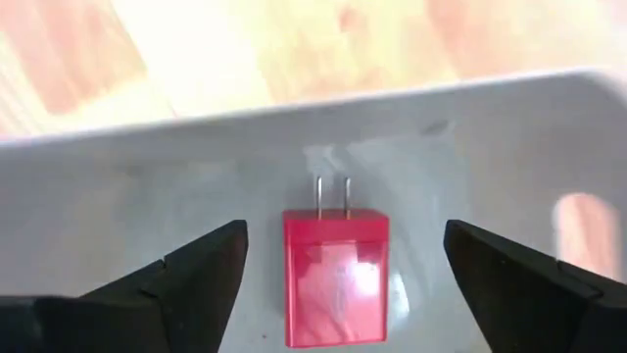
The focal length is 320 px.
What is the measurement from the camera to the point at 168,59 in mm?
154

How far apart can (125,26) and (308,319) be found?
0.521ft

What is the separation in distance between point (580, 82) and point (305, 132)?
165 mm

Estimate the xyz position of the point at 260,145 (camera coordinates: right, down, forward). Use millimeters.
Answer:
(-28, -16, 161)

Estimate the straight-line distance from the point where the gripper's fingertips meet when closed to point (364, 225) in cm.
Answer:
2.8

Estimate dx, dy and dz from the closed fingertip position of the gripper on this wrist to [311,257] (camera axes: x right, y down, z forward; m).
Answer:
(-0.012, 0.014, 0.021)

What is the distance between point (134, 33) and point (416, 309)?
201 mm

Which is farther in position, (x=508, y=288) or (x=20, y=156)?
(x=20, y=156)

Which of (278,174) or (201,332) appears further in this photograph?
(278,174)

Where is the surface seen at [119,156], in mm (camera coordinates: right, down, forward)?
(-94, -11, 152)

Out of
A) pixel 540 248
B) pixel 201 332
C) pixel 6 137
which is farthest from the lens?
pixel 540 248

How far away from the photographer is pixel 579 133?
185 millimetres

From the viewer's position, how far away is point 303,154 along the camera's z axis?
0.163m

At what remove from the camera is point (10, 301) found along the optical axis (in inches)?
1.38

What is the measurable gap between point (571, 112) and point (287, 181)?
0.170 metres

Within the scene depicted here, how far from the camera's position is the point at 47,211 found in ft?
0.485

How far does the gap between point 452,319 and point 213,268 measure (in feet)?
0.492

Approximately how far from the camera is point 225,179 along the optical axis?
0.518ft

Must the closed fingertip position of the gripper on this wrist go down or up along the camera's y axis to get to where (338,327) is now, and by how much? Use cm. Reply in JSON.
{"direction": "down", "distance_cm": 4.3}

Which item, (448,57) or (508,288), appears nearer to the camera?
(508,288)

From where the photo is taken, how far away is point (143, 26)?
15.2cm

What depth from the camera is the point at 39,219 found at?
0.148 meters

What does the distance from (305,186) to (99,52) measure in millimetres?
118

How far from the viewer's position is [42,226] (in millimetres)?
148

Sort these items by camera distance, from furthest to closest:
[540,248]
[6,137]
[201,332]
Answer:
[540,248]
[6,137]
[201,332]

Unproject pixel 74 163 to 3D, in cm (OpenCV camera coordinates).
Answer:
(-11.4, -0.7, 14.9)

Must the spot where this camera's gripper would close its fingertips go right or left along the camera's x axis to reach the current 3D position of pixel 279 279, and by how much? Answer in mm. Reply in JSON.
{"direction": "left", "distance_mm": 29}
